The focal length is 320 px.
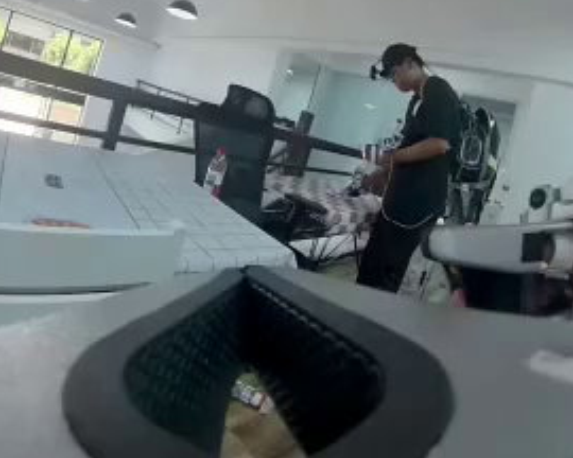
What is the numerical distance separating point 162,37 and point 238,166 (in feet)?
15.44

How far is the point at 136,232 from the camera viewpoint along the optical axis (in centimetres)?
49.5

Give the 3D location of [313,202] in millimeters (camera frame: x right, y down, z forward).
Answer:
(132, -127, 1611)

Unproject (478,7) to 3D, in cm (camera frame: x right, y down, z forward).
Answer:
(221.5, -218.5, 272.1)

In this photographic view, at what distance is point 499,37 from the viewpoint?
2689mm

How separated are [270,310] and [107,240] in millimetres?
438

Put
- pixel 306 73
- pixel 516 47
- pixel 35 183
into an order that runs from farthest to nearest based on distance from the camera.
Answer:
pixel 306 73 > pixel 516 47 > pixel 35 183

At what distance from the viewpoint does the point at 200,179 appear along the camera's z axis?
133.8 centimetres

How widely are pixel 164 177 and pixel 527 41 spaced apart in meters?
3.63

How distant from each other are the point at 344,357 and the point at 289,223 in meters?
1.60

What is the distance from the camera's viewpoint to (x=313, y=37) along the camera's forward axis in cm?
378.4

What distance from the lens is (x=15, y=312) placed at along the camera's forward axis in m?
0.40

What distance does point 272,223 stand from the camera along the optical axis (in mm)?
1682

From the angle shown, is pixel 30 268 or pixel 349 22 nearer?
pixel 30 268

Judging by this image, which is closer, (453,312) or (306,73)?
(453,312)

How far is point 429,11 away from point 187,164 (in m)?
3.39

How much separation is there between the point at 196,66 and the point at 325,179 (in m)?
3.65

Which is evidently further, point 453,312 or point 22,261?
point 22,261

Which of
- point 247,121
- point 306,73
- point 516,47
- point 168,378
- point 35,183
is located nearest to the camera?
point 168,378

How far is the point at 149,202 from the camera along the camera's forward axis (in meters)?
0.84

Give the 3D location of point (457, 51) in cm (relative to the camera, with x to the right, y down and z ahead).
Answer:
(192.9, -175.4, 296.1)

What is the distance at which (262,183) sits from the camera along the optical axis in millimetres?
1689

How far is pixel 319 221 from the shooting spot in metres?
1.64
